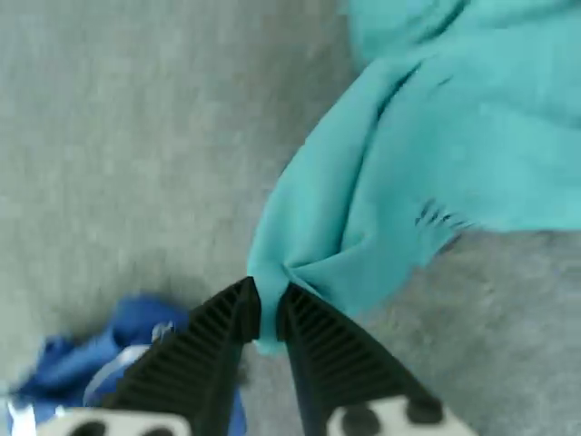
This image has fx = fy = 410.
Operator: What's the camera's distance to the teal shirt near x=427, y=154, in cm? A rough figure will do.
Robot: Around 21 cm
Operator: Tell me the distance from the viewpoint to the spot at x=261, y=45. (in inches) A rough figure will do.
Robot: Around 10 in
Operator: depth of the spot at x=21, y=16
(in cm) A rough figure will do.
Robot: Around 29 cm
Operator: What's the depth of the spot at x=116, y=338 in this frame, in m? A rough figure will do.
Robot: Around 0.24 m
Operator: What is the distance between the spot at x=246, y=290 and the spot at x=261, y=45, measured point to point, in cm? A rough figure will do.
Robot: Around 19 cm
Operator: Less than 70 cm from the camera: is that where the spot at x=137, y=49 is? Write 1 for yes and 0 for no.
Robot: 1
